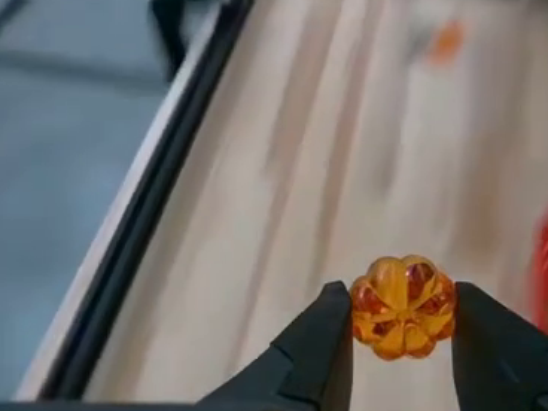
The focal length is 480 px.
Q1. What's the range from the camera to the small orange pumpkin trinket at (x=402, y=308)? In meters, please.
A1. 0.097 meters

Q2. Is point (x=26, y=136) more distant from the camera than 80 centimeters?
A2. yes

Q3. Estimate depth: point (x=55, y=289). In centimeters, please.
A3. 134.9 centimeters

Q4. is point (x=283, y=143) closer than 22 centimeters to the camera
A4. no

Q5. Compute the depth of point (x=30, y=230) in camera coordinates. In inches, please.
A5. 57.7 inches

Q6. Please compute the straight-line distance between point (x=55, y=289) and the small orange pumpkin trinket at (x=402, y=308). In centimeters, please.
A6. 139.6 centimeters

